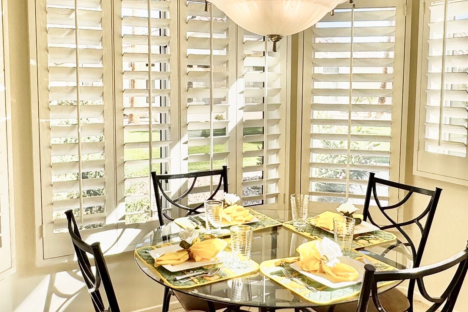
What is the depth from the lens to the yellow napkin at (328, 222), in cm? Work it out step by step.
Edge pixels: (310, 218), (333, 227)
Real span across the line of sight ~ 12.7 cm
Span in the image = sqrt((333 - 310)**2 + (227 - 218)**2) = 25 px
Focal length ~ 470 px
Distance from the camera = focal length * real span / span in the image = 470 * 12.7 / 25 = 238.8 cm
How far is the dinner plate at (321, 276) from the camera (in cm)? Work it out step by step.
Edge pixels: (290, 266), (363, 266)
Real span across the line of sight ~ 27.6 cm
Span in the image = 363 - 290 = 73 px
Distance from the camera = focal length * real span / span in the image = 470 * 27.6 / 73 = 177.7 cm
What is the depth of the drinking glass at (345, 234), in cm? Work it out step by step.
Edge pixels: (344, 215), (344, 253)
Real span across the line of sight ~ 16.9 cm
Span in the image = 253 - 215 = 38 px
Distance from the camera = focal length * real span / span in the image = 470 * 16.9 / 38 = 209.0 cm
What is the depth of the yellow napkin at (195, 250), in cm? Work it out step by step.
Edge pixels: (157, 256), (225, 247)
Real span across the line of sight ~ 27.9 cm
Span in the image = sqrt((225 - 157)**2 + (256 - 247)**2) = 69 px
Distance from the camera = focal length * real span / span in the image = 470 * 27.9 / 69 = 190.0 cm
